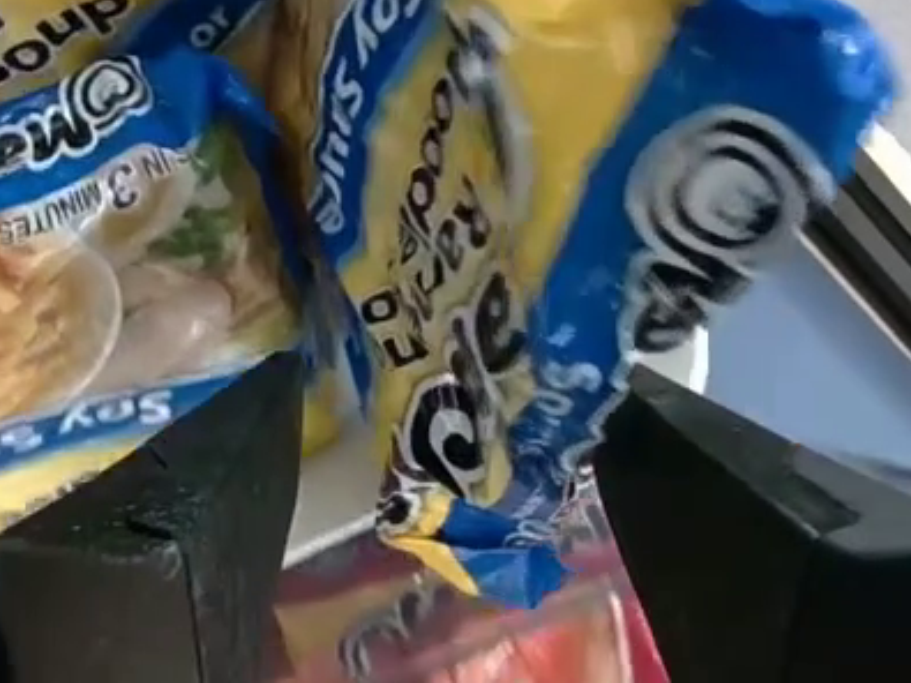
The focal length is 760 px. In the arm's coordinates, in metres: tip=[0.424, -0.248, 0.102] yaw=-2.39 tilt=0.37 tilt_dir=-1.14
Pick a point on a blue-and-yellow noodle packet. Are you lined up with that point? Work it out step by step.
Blue-and-yellow noodle packet: pixel (522, 245)
Spot straight below the gripper: (464, 390)
Error right in the picture ≈ -0.003 m
Error up in the picture ≈ 0.020 m
Picture right, in the arm's axes = (cos(yaw), sin(yaw)) = (cos(-2.39), sin(-2.39)) = (-0.731, -0.683)
Picture up, in the arm's axes = (-sin(yaw), cos(yaw)) = (0.683, -0.731)
Move = error right × picture right + error up × picture up = -0.003 × (-0.731, -0.683) + 0.020 × (0.683, -0.731) = (0.016, -0.013) m
New position = tip + move = (0.424, -0.248) + (0.016, -0.013) = (0.440, -0.261) m
Distance to move = √(0.016² + (-0.013)²) = 0.021 m
Lined up (within 0.02 m)? 0.021 ≥ 0.02, so no
